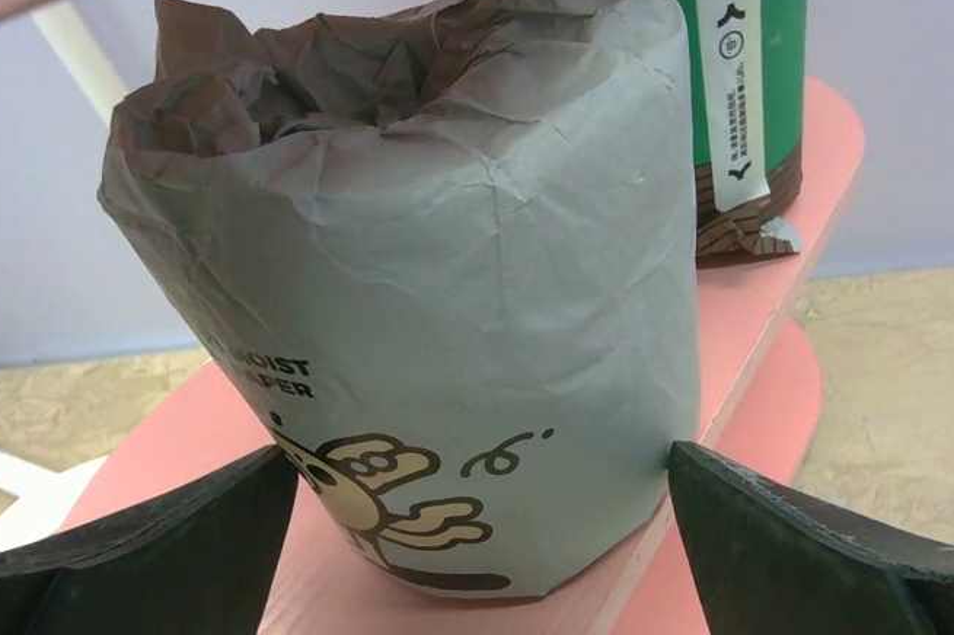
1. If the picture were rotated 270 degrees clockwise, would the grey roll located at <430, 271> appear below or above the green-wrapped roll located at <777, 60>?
below
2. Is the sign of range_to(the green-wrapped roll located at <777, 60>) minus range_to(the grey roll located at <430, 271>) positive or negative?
positive
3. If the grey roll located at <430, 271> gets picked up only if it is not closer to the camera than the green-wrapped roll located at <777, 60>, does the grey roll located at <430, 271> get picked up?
no
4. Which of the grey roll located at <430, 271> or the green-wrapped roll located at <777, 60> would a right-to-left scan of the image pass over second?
the grey roll
